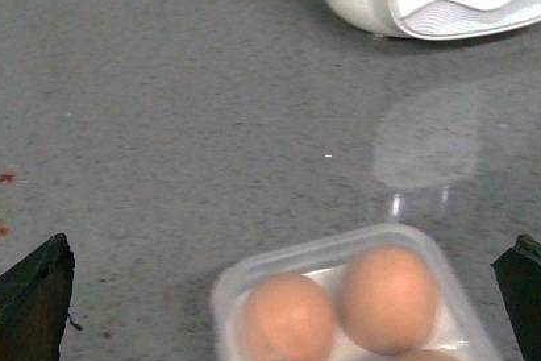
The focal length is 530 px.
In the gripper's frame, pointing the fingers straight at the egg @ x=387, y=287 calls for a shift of 5 centimeters to the right and 8 centimeters down.
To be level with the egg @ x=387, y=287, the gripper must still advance 7 centimeters.
